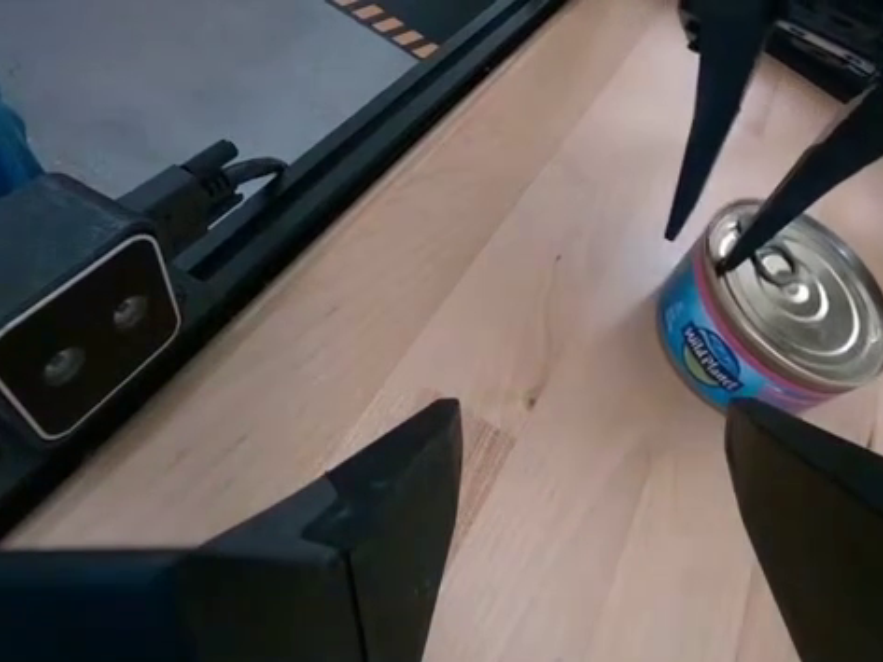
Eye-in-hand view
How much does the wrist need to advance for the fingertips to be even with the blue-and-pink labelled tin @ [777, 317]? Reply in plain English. In the gripper's forward direction, the gap from the tips to the blue-and-pink labelled tin @ [777, 317] measures 109 mm.
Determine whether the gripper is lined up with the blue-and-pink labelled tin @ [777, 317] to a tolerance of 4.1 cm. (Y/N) N
